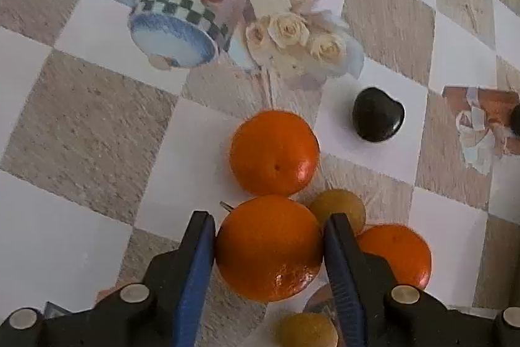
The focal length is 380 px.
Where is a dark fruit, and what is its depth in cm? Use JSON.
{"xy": [376, 114], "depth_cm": 17.8}
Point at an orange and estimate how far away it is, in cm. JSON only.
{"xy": [270, 246], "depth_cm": 11.1}
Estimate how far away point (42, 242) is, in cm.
13.4
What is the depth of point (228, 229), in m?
0.116
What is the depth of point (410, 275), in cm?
14.6
